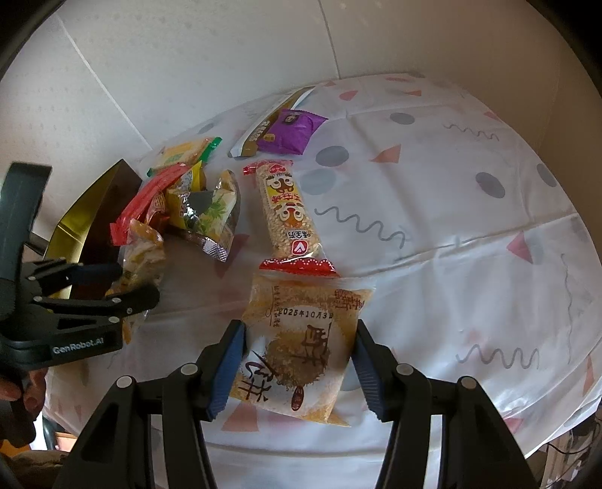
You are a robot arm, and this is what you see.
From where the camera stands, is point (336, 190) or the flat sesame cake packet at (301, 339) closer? the flat sesame cake packet at (301, 339)
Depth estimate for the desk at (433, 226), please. 136 millimeters
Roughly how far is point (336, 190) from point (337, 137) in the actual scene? 75 millimeters
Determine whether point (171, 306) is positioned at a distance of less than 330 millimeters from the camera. yes
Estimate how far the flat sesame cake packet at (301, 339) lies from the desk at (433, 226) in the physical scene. 113 millimeters
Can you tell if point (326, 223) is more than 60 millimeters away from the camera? yes
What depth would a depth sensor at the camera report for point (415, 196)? 150 millimeters
